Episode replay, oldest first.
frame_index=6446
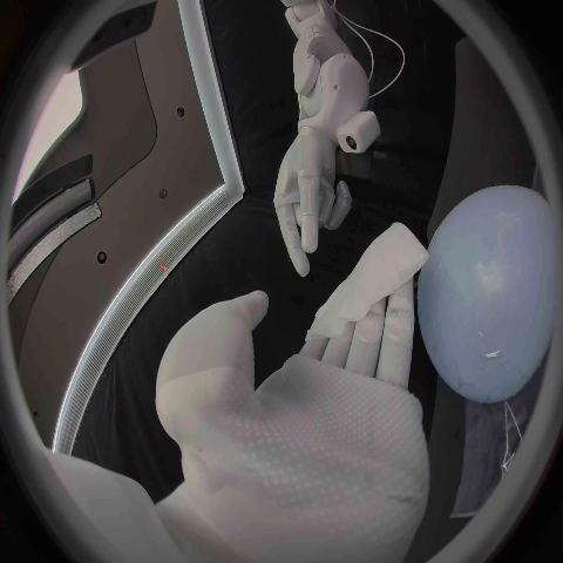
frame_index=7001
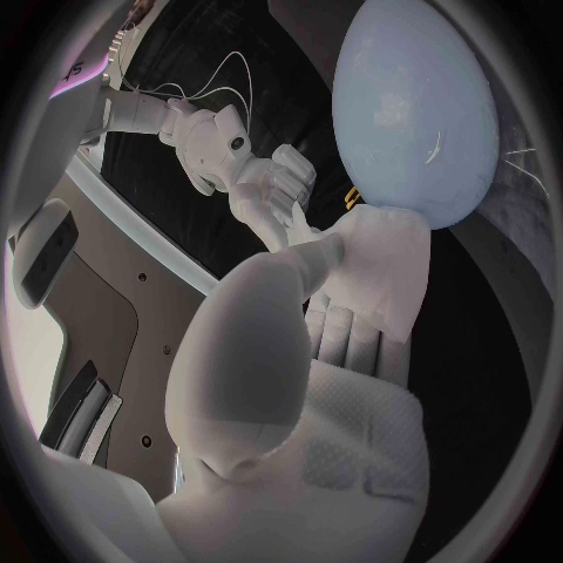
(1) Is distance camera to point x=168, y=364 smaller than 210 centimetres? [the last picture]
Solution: Yes
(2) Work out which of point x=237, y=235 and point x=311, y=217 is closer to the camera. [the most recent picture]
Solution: Point x=311, y=217
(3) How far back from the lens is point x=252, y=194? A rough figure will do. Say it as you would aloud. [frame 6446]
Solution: One hundred fifty-five centimetres
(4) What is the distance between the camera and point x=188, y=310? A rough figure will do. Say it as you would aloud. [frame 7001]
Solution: One hundred thirty-two centimetres
